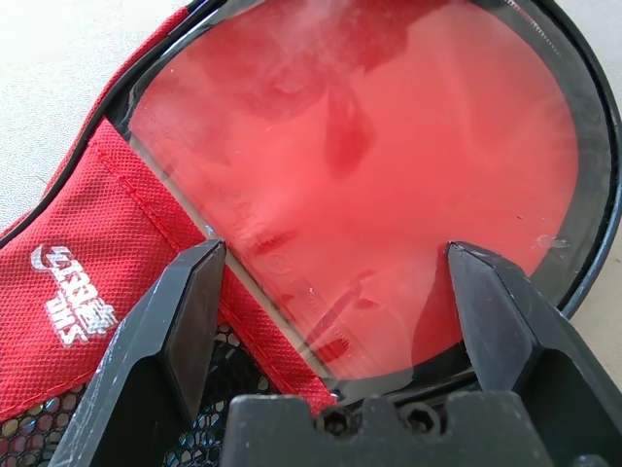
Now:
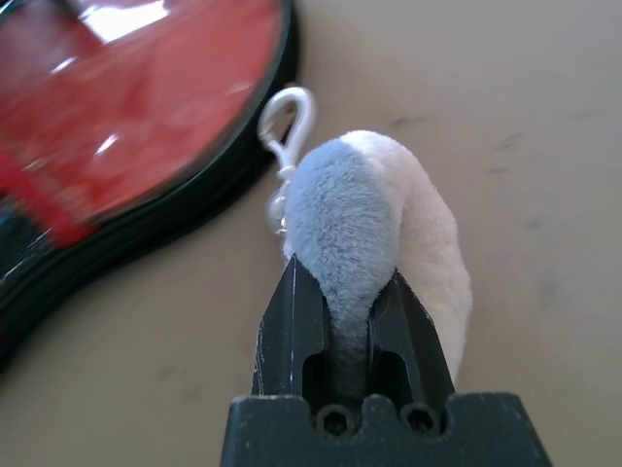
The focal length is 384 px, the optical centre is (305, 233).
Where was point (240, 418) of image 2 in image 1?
on the gripper
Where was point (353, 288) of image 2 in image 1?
out of view
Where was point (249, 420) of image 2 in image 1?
on the gripper
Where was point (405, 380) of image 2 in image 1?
on the gripper
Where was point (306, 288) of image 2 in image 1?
on the gripper
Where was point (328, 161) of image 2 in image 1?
out of view
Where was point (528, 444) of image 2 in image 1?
on the gripper
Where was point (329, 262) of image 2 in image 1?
out of view
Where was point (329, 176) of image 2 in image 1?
out of view
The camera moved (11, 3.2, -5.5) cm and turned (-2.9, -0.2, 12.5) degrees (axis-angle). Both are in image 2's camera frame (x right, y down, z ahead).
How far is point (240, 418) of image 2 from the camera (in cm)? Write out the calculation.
Match in image 1: it moves with the camera, so can't triangulate
Depth by eye ≈ 5.8 cm
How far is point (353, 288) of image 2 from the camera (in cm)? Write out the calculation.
Match in image 1: out of view, so can't triangulate
Depth by eye ≈ 9.2 cm
